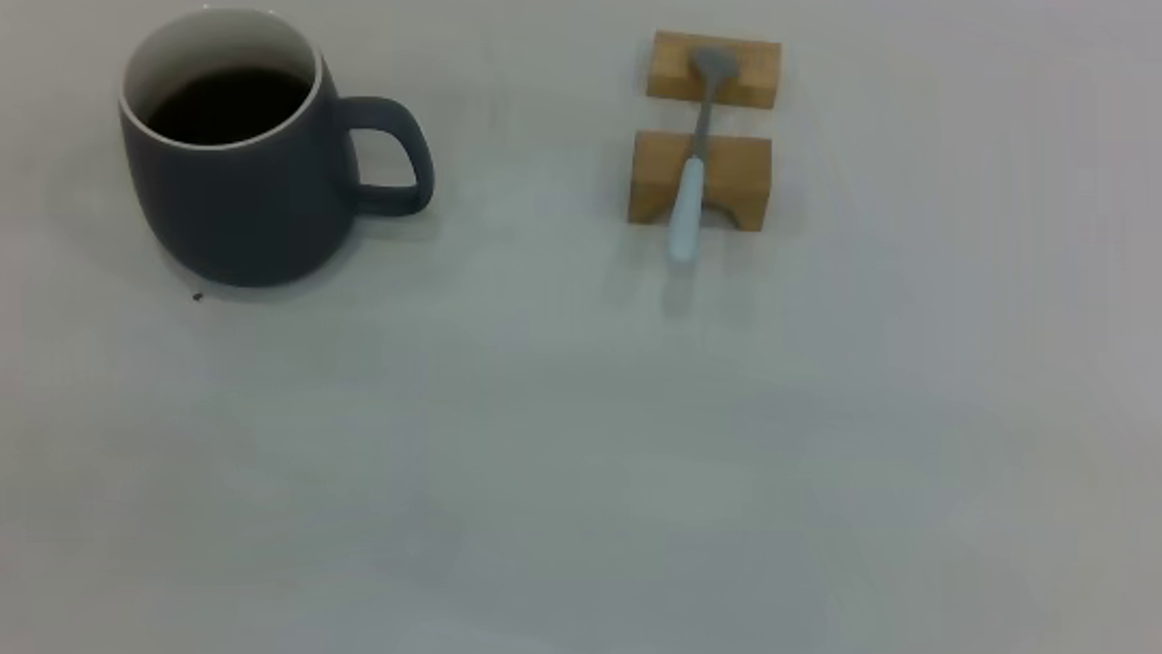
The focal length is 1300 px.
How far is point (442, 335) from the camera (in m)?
0.55
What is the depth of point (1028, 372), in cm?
54.4
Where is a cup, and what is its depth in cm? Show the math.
Pixel: (249, 174)
Edges: (139, 204), (337, 93)
Span in pixels = sqrt((337 - 139)**2 + (204 - 93)**2) = 227 px
Physical span ~ 9.5 cm
Depth = focal length * physical span / span in pixels = 1300 * 9.5 / 227 = 54.4 cm
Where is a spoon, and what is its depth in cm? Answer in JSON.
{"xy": [695, 174], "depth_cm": 54.7}
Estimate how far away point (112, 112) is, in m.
0.61
